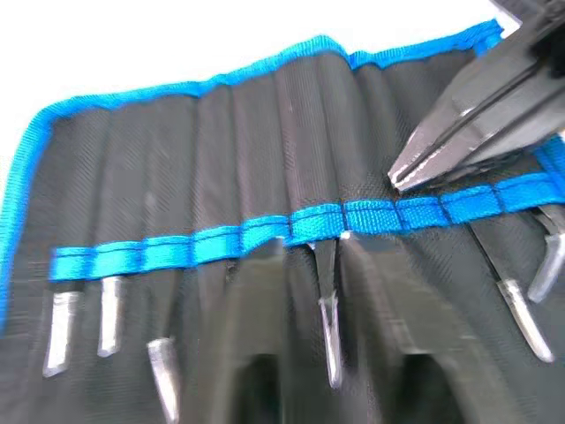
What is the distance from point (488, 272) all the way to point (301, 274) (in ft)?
0.19

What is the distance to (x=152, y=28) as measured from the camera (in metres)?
0.17

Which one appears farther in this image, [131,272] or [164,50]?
[164,50]

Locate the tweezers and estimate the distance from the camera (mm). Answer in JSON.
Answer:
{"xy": [327, 305], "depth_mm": 102}

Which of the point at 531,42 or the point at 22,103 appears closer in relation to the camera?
the point at 531,42

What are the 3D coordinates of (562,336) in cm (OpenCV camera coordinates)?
(8.1, 3.7, 9.9)

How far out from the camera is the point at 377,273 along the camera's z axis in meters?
0.07

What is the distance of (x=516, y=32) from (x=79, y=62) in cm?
18.1

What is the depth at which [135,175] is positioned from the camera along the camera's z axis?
13.2 cm

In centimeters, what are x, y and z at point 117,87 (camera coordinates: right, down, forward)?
(-7.3, -5.5, 15.4)

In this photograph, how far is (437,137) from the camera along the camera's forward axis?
121mm

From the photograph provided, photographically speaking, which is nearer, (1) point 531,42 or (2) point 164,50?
(1) point 531,42

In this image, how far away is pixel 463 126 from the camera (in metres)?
0.12

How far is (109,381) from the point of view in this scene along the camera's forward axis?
0.10 meters

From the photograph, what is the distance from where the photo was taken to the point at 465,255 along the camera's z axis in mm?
110

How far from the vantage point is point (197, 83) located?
15.6 cm

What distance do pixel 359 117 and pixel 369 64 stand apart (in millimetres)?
38

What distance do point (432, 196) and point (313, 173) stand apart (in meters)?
0.04
